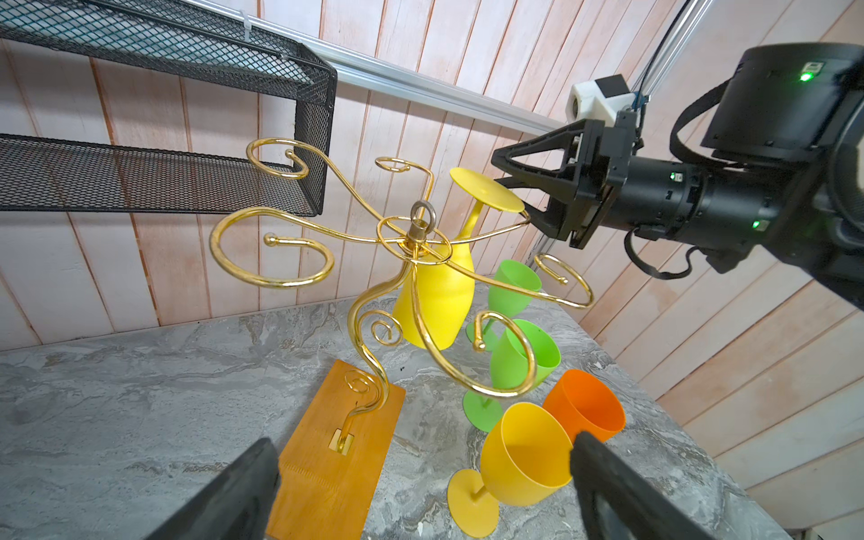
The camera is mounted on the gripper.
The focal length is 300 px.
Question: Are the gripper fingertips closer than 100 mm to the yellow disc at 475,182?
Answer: no

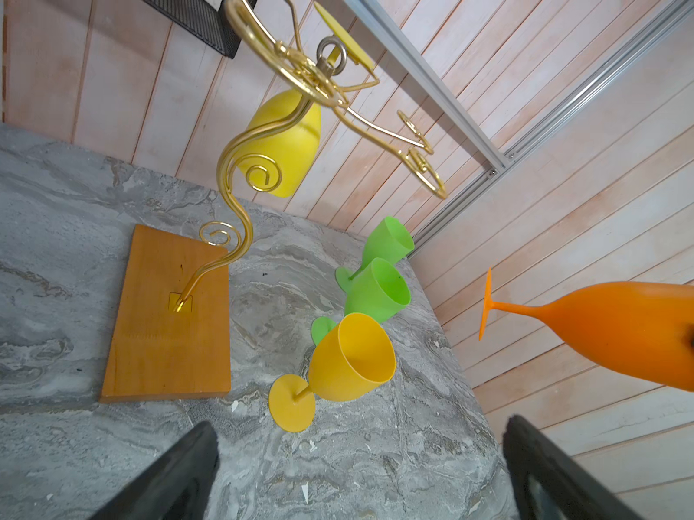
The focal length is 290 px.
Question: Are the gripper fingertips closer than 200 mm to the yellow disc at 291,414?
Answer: no

